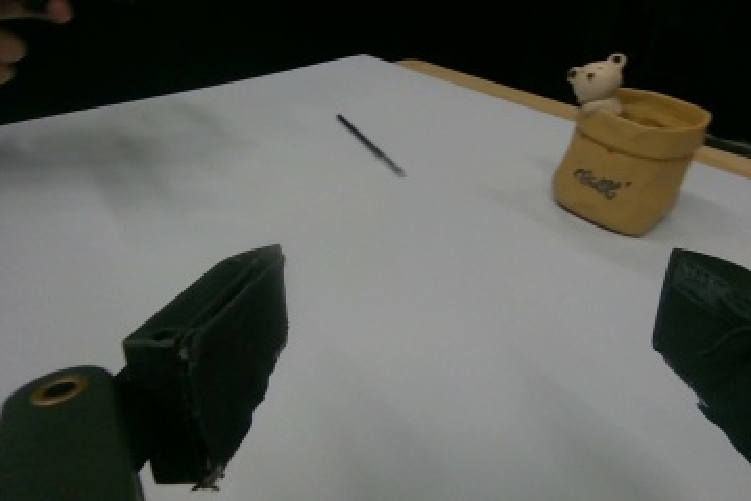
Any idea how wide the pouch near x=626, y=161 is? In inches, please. about 2.9 in
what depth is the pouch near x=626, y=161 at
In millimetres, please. about 280 mm
